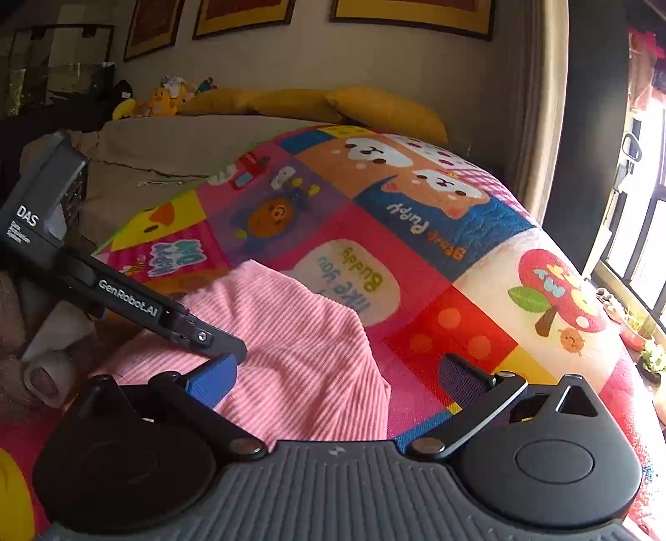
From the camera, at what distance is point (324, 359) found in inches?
7.71

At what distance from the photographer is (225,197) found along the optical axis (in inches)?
21.54

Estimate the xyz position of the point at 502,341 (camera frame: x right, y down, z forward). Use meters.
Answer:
(0.155, 0.057, 0.259)

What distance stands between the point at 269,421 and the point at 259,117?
1193mm

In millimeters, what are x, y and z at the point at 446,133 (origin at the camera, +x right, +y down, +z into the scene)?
(381, -517, 950)

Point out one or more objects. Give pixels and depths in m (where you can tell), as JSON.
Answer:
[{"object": "patchwork quilt", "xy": [437, 233], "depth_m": 0.356}, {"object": "bright window", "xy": [637, 233]}, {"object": "pink ribbed garment", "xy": [291, 354], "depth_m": 0.194}]

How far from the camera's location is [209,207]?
541mm

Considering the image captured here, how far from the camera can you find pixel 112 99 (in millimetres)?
1507

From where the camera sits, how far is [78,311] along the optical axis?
0.146m

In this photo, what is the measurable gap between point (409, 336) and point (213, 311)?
189mm

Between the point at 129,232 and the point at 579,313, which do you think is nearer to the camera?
the point at 579,313

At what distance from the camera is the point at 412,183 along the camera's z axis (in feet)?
1.399

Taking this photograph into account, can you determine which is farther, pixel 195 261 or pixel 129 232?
pixel 129 232

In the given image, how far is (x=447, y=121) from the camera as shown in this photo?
0.996 metres

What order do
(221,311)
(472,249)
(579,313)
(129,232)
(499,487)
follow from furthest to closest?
(129,232)
(472,249)
(579,313)
(221,311)
(499,487)

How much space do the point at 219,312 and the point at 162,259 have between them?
0.302m

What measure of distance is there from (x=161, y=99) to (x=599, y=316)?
76.94 inches

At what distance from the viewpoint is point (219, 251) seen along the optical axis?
1.463ft
